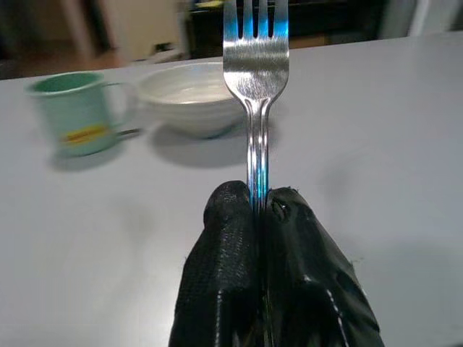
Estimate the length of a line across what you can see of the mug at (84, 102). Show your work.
Actual span ≈ 9.9 cm
Endpoints: (73, 72), (102, 150)
Apparent span = √((102 - 73)² + (150 - 72)²) = 83 px
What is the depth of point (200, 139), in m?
0.358
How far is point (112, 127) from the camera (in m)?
0.350
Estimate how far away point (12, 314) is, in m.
0.185
